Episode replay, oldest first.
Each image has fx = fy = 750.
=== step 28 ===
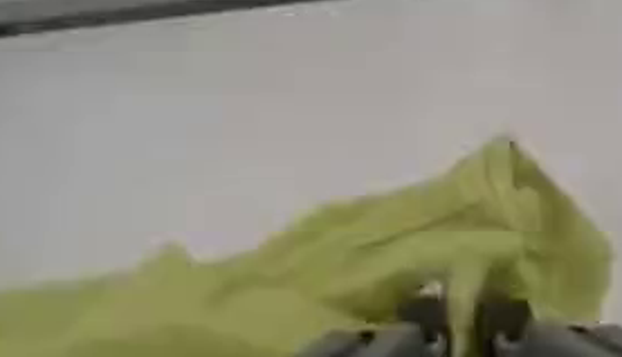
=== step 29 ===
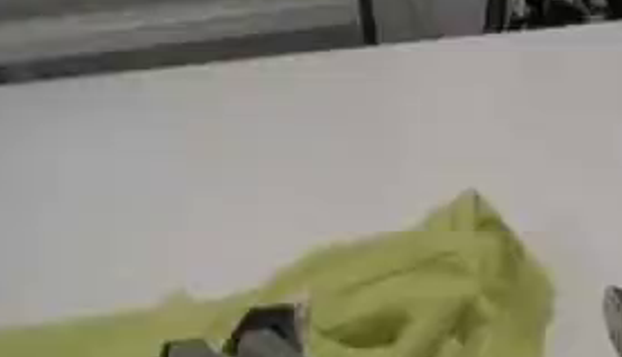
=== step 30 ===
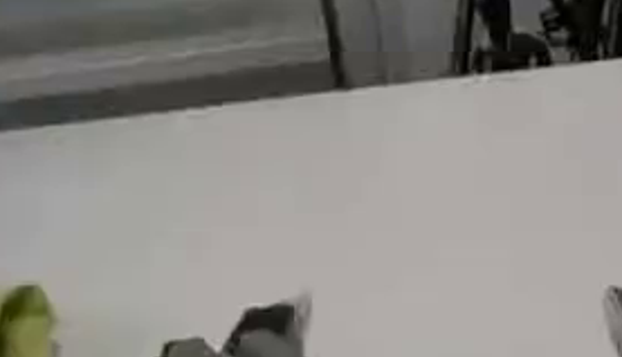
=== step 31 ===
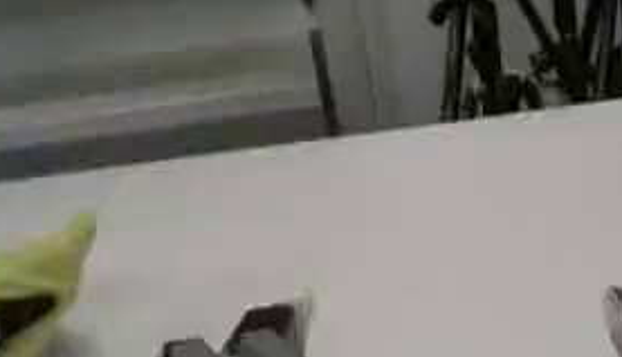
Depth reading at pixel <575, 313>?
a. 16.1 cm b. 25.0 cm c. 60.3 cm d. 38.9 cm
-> d
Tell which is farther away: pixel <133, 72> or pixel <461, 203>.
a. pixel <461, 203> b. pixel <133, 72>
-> b
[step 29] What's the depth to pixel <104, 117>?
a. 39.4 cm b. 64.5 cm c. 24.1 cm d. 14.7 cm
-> b
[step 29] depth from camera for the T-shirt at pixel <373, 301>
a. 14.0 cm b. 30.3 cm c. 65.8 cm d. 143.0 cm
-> b
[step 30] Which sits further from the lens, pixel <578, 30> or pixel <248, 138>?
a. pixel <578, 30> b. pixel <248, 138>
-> a
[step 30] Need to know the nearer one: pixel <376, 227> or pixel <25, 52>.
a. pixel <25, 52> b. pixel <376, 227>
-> b
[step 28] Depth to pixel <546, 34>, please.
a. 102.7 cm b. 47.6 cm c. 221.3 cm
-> b
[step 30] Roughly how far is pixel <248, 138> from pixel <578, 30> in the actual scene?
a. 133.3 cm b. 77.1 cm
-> b
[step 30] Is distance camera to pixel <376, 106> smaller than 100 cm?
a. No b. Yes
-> b
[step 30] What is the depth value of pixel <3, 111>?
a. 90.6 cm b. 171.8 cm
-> b
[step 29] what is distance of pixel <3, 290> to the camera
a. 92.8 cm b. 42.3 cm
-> b
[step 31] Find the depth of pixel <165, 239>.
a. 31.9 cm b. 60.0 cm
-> b
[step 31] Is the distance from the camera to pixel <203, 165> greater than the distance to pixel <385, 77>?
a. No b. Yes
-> a
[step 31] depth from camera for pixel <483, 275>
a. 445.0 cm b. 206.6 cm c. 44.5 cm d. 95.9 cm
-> c
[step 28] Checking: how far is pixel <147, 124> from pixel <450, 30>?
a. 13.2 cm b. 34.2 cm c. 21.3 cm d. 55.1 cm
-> c
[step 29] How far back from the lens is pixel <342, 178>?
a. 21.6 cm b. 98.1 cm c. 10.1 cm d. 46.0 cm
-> d
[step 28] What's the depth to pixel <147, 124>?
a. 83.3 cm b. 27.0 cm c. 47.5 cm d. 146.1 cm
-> c
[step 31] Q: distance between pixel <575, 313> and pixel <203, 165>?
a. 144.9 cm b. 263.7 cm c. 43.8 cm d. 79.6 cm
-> c
